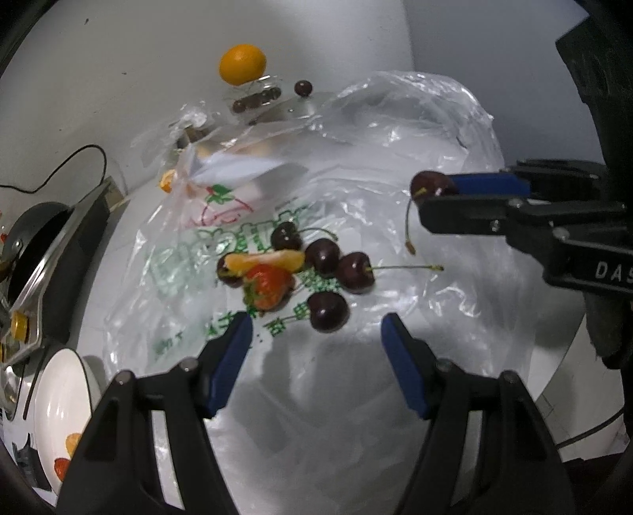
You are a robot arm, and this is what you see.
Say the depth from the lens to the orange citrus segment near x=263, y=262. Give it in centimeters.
17.2 centimeters, roughly.
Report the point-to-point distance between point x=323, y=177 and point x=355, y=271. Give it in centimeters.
9.7 centimeters or so.
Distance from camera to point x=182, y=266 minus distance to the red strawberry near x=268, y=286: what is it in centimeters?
3.7 centimeters farther.
